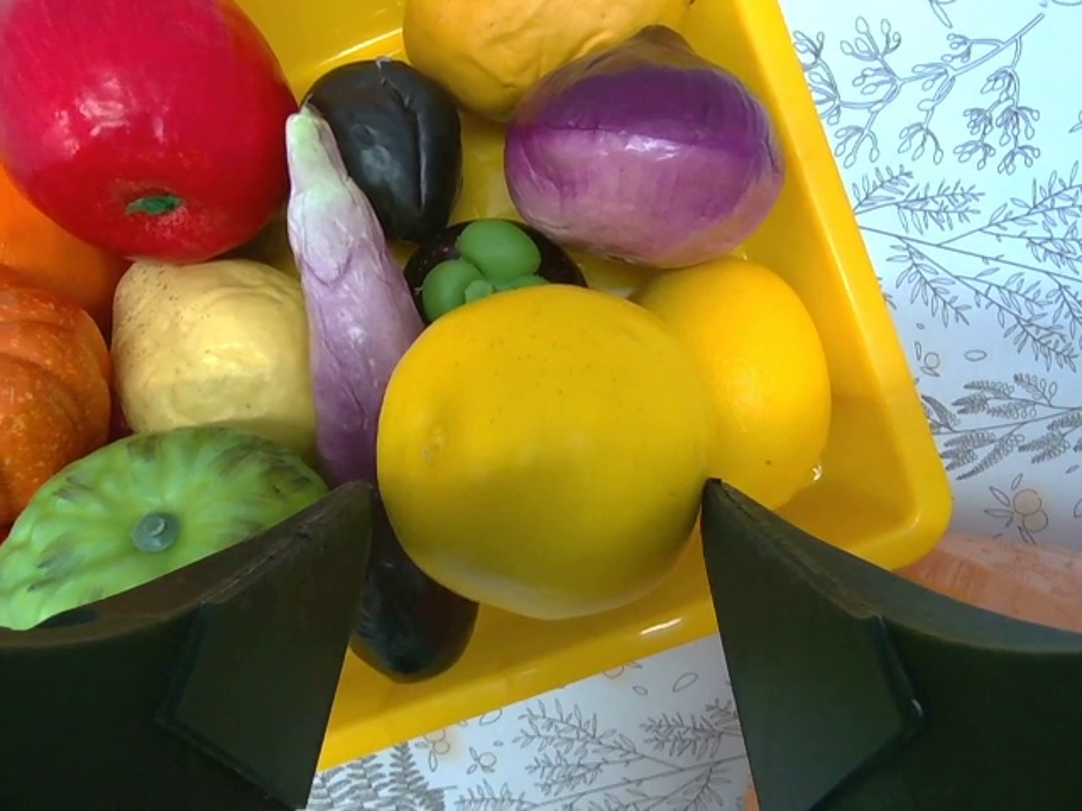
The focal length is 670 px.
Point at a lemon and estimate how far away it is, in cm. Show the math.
Position in the image: (737, 316)
Edges: (705, 264), (800, 488)
Apparent size = sqrt((800 - 705)^2 + (488 - 264)^2) = 243 px
True size: about 7.6 cm
Distance from the camera = focal length * true size / apparent size = 670 * 7.6 / 243 = 21.0 cm
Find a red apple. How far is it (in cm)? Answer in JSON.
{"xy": [144, 108], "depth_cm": 15.6}
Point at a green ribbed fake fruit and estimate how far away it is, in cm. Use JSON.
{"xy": [156, 502], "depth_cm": 14.5}
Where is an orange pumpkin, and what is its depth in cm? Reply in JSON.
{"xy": [54, 353], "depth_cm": 15.9}
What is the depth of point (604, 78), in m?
0.162
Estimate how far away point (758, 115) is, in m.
0.169
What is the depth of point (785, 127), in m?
0.188
